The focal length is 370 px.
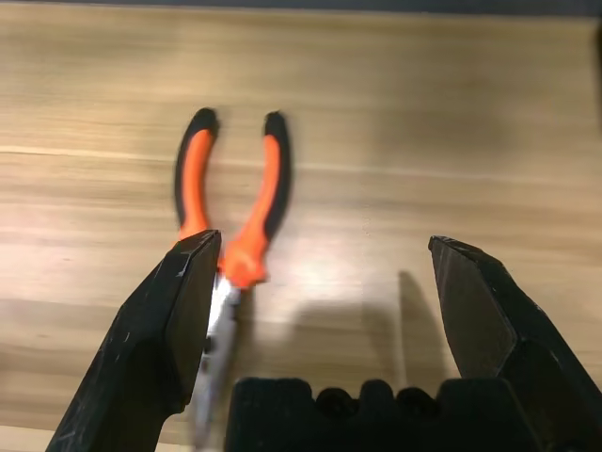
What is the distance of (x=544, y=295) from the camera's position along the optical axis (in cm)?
17.8

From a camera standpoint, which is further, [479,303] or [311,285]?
[311,285]

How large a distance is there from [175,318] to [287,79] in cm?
16.7

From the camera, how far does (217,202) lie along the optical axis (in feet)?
0.649

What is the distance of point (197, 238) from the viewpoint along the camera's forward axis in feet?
0.385

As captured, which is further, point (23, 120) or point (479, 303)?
point (23, 120)

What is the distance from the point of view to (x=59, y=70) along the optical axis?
228 millimetres

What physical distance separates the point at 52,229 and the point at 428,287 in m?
0.199

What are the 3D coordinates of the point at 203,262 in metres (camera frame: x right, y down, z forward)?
(-0.027, 0.011, 0.110)

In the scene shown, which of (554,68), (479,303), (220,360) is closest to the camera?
(479,303)

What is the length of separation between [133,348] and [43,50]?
0.793 ft

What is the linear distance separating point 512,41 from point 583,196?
0.095 m

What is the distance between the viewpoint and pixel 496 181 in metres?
0.193

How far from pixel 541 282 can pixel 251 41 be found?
20.3 cm

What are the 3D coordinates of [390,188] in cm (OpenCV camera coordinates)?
(4.9, -1.8, 19.4)

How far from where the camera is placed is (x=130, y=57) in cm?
22.5

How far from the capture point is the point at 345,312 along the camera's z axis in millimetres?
180

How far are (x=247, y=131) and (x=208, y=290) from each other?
11.7 centimetres

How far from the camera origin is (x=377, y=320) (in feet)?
0.584

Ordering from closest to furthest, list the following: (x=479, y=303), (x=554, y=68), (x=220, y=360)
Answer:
1. (x=479, y=303)
2. (x=220, y=360)
3. (x=554, y=68)

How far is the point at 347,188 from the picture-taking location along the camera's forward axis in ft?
0.642

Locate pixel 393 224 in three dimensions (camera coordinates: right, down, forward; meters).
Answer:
(0.050, 0.000, 0.190)
